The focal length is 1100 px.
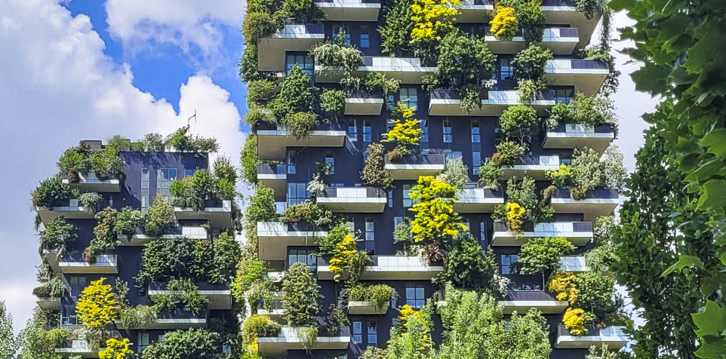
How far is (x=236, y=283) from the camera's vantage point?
5527cm

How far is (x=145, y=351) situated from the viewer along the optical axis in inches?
2325

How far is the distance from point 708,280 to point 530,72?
48.0m

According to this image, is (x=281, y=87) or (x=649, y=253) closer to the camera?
(x=649, y=253)

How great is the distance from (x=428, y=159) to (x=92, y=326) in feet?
70.6

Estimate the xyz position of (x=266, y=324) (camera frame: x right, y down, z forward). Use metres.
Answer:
(-4.45, 6.66, 50.37)

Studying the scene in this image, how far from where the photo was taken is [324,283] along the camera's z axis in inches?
2080

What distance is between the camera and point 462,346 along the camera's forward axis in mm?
34004

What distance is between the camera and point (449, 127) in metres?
55.9

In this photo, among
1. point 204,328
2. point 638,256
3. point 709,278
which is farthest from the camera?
point 204,328

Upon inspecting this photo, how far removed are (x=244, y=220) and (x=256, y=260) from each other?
5104 mm

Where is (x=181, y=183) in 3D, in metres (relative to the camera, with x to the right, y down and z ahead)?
(-10.63, 0.24, 64.26)

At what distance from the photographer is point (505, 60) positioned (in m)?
57.1

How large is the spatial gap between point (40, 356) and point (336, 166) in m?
19.8

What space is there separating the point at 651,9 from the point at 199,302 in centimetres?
5315

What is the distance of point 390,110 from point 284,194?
273 inches

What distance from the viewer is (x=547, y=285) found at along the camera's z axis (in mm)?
52285

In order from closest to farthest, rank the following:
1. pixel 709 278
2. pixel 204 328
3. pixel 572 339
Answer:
pixel 709 278, pixel 572 339, pixel 204 328

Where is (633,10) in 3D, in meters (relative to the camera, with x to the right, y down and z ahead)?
(2.16, -1.35, 8.77)

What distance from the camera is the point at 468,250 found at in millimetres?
51008

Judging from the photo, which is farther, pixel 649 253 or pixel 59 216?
pixel 59 216

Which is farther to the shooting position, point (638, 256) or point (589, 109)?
point (589, 109)

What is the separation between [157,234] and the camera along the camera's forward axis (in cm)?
6242
